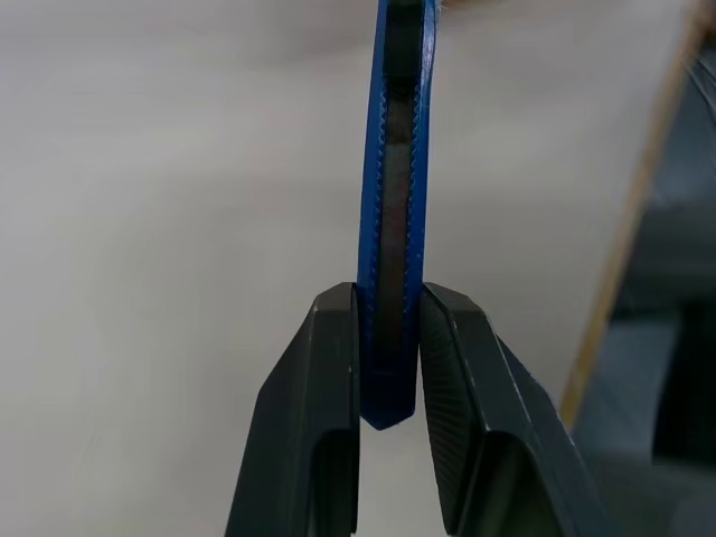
Of the surface at x=499, y=387 and the cutter @ x=394, y=225, which one is farther from the camera?
I think the cutter @ x=394, y=225.
Of the surface at x=644, y=110 and the surface at x=424, y=380, which one is farther from the camera?
I think the surface at x=644, y=110.
Of the surface at x=531, y=407 and the surface at x=415, y=300, which one is farther from the camera?
I think the surface at x=415, y=300.
the camera and the surface at x=417, y=68 more than 8 centimeters apart? True or false?
True.
